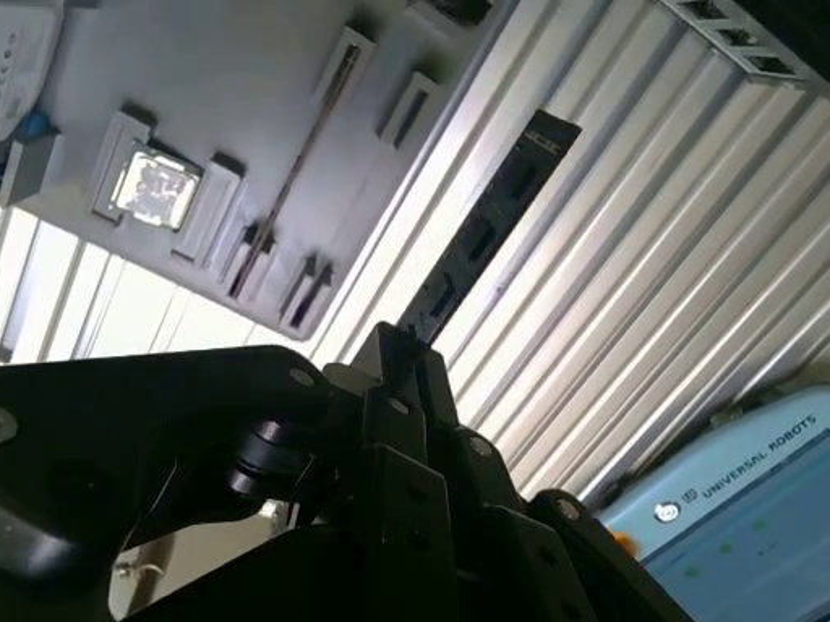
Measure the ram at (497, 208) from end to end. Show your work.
Actual span ≈ 5.6 cm
Endpoints: (413, 332), (560, 118)
Apparent span = √((560 - 413)² + (332 - 118)²) = 260 px
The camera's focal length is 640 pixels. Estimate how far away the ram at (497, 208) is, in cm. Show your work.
Depth = focal length × actual span / apparent span = 640 × 5.6 / 260 = 13.8 cm
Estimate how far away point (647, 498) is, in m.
0.413
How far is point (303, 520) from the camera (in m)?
0.109
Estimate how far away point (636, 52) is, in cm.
31.0
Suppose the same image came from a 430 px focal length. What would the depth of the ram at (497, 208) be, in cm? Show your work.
Depth = focal length × actual span / apparent span = 430 × 5.6 / 260 = 9.3 cm
